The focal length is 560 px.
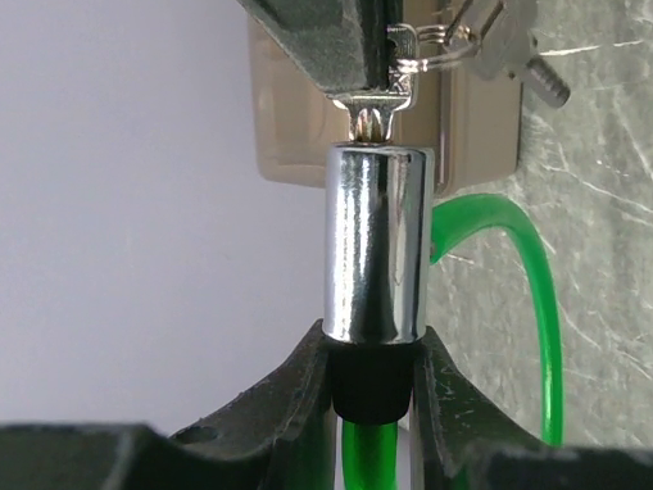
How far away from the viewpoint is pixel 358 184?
0.336ft

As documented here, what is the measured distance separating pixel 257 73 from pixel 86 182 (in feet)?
0.747

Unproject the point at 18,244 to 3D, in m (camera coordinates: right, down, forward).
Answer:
(-0.318, 0.000, 0.627)

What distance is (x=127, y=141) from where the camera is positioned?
0.660m

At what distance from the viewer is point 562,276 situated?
53.2 centimetres

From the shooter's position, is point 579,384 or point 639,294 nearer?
point 639,294

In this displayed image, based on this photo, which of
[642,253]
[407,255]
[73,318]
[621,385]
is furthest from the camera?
[73,318]

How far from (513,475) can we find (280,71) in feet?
1.784

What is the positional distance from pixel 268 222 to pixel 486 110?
0.345 m

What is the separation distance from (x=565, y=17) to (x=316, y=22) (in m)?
0.480

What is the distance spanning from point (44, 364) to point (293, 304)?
305 mm

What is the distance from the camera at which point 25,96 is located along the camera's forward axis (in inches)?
23.95

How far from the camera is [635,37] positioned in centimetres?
43.8

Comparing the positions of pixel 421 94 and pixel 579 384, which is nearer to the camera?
pixel 421 94

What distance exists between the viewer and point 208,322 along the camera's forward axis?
74.0cm

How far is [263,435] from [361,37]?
0.227 feet

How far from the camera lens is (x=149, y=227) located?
686 mm

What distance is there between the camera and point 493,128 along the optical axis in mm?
527

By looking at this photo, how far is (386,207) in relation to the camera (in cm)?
10.2

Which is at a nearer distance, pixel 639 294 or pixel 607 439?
pixel 639 294

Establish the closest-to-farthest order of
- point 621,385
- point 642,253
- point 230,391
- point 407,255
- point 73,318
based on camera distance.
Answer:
1. point 407,255
2. point 642,253
3. point 621,385
4. point 73,318
5. point 230,391

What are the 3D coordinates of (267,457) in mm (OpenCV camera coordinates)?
(-6, 24, 62)

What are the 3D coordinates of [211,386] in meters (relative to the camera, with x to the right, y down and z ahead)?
(-0.151, 0.189, 0.757)
